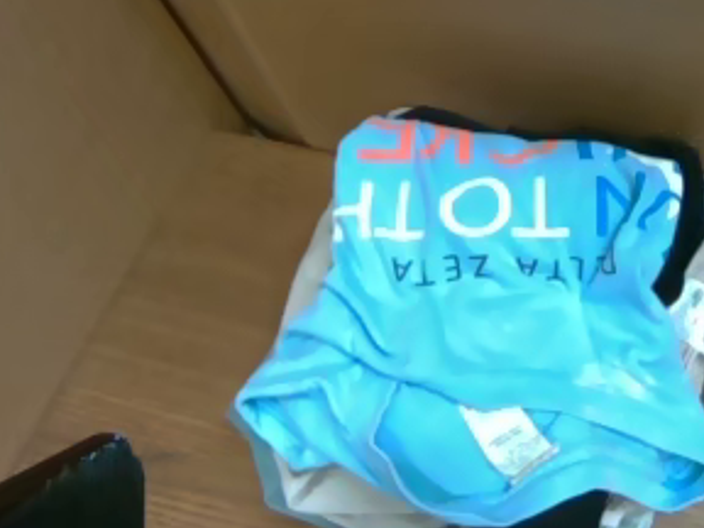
Pick the nearer of the light blue short-sleeved cotton T-shirt seen at (477, 345) and the surface at (182, 353).
The light blue short-sleeved cotton T-shirt seen at (477, 345).

At what distance from the camera does the surface at (600, 392) appear? (in centimetres) Round it.
39 centimeters.

